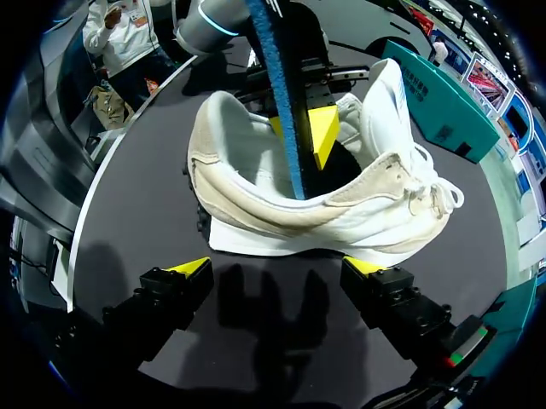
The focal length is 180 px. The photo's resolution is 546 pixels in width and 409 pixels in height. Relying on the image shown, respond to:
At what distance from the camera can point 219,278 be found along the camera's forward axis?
6.03 inches

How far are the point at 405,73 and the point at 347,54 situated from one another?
0.322 m

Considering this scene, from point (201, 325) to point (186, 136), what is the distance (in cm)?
25.0

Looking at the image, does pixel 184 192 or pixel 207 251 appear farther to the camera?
pixel 184 192

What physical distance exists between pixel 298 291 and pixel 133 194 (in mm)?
237

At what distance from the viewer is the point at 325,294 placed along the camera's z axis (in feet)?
0.490

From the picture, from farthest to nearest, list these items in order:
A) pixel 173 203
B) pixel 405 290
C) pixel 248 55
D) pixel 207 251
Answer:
pixel 248 55 > pixel 173 203 > pixel 207 251 > pixel 405 290

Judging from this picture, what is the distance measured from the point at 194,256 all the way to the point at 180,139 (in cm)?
17.7

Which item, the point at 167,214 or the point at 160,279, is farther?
the point at 167,214

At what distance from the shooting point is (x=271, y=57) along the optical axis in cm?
6.3

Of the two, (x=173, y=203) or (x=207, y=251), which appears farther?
(x=173, y=203)

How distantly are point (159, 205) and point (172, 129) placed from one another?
5.58 inches

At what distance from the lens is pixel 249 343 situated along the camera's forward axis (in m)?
0.124

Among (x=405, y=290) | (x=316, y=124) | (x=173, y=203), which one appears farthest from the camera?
(x=173, y=203)

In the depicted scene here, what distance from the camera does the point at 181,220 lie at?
0.179 meters

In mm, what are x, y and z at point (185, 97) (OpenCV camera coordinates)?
(-187, -202, 298)

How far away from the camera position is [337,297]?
0.148 meters

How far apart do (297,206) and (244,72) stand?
40.2 centimetres

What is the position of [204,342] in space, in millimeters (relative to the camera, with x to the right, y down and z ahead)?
(-69, 141, 119)

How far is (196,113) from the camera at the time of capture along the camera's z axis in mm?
268

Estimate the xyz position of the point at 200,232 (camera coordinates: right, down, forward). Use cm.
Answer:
(-7.9, 3.8, 17.5)

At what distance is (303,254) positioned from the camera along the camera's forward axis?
0.168 m

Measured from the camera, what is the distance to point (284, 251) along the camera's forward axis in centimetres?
15.1
